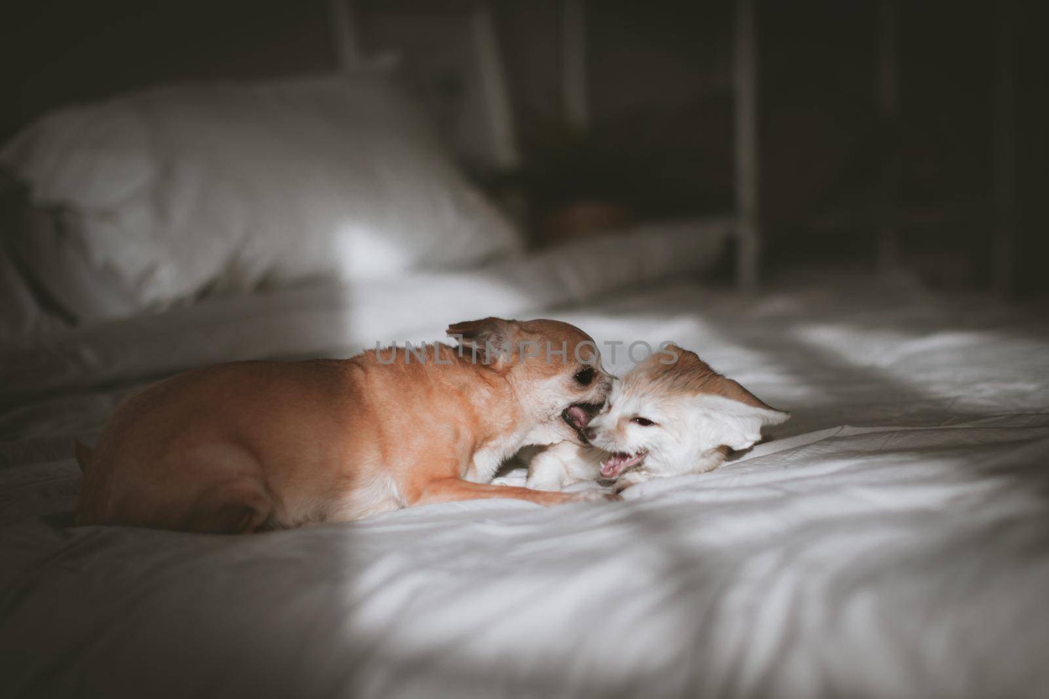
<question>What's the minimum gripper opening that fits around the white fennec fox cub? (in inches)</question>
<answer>3.5 inches.</answer>
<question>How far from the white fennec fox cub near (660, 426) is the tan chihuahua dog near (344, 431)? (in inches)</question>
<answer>9.1 inches.</answer>
